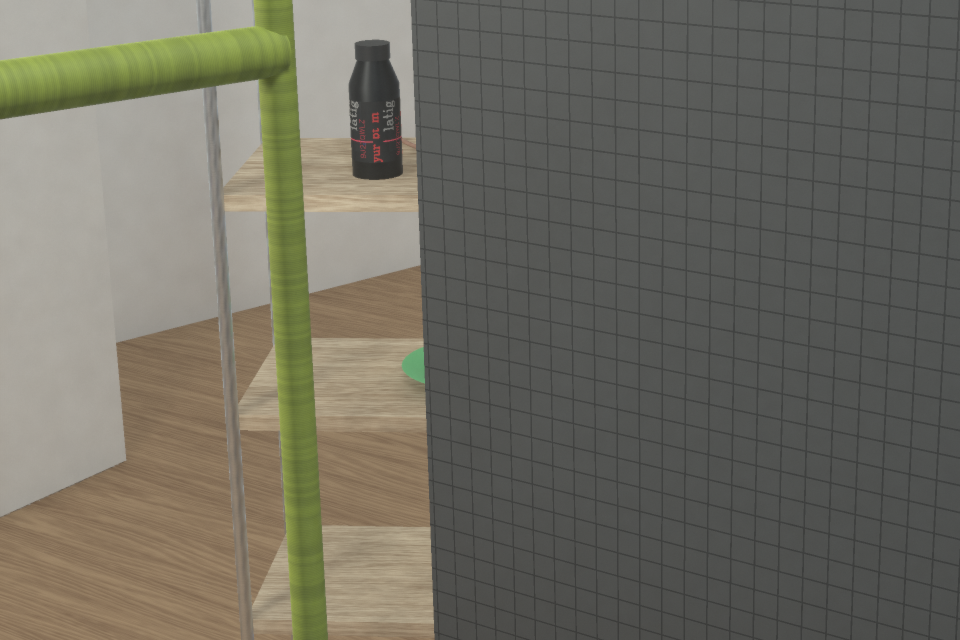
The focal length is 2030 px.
What's the camera's distance to point 165,246? A rough figure will do.
Answer:
386 cm or so.
Based on this photo, what's the distance between point 392,222 and point 265,91? A rough figure will do.
Answer:
My estimate is 369 cm.
Need depth of point 832,185 from the camera. A rough figure will do.
Answer:
72 cm or so.
Point 25,127 from point 165,246, distance? A rough figure will do.
Answer:
That's roughly 90 cm.
How far off is point 477,132 from whoever took this picture? A rough figure will do.
Answer:
The depth is 81 cm.
point 265,91 or point 25,127 nearer to camera
Answer:
Should be point 265,91.
I want to know how far point 392,222 is from the camera. A rough figure will do.
Answer:
420 cm.
I'm wondering how far point 477,132 is from point 832,185. A rough figure will do.
Answer:
16 cm or so.
